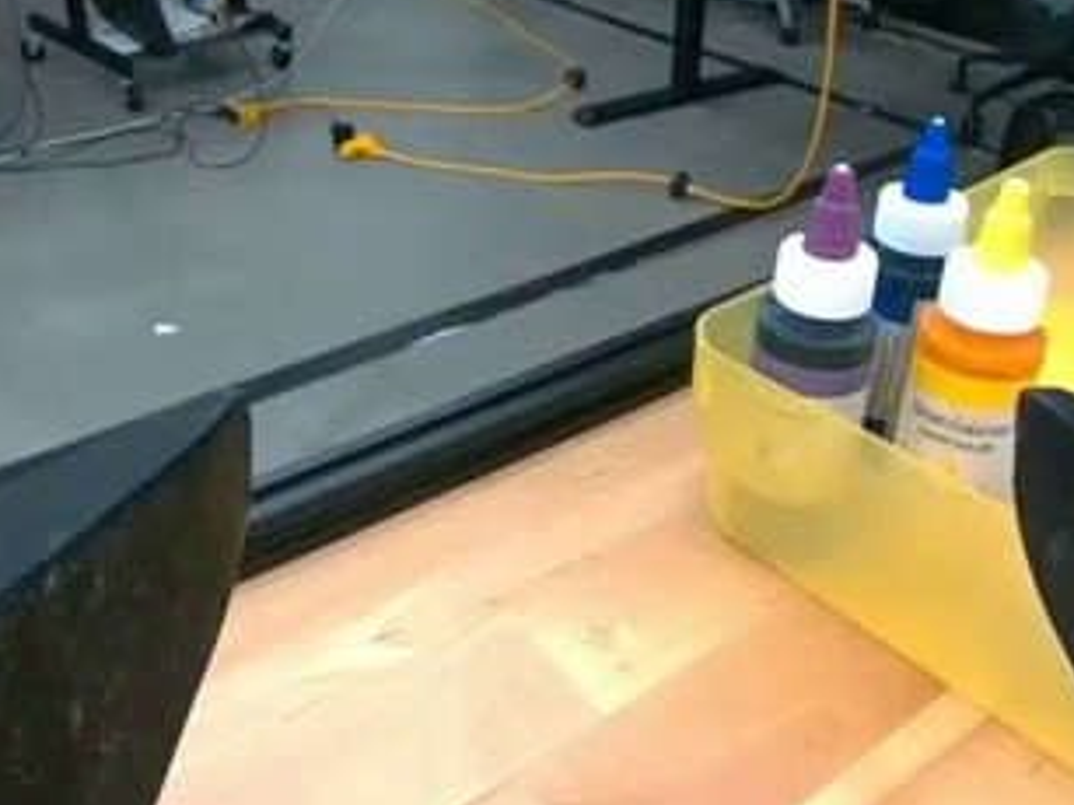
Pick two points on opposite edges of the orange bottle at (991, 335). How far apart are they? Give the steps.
Real span ≈ 3.2 cm
Opposite edges: (925, 318), (1043, 349)
Apparent span = √((1043 - 925)² + (349 - 318)²) = 122 px
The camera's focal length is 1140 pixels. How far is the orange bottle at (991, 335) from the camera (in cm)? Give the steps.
Depth = focal length · real span / apparent span = 1140 · 3.2 / 122 = 29.9 cm
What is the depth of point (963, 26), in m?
3.514
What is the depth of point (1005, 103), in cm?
309.0
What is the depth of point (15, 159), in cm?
264.6
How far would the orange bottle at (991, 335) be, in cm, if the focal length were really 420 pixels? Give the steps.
Depth = focal length · real span / apparent span = 420 · 3.2 / 122 = 11.0 cm
